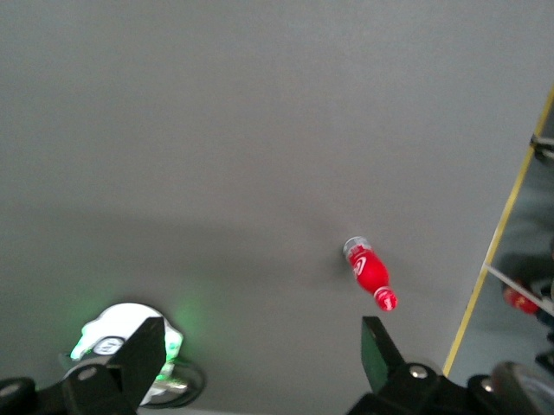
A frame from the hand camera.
which nearer the point at (421, 392) or the point at (500, 376): the point at (421, 392)
which nearer the point at (289, 253) or the point at (357, 21): the point at (357, 21)
which nearer the point at (342, 95) or the point at (175, 373): the point at (342, 95)
Euclidean distance the point at (500, 376) to the point at (289, 253): 37 cm
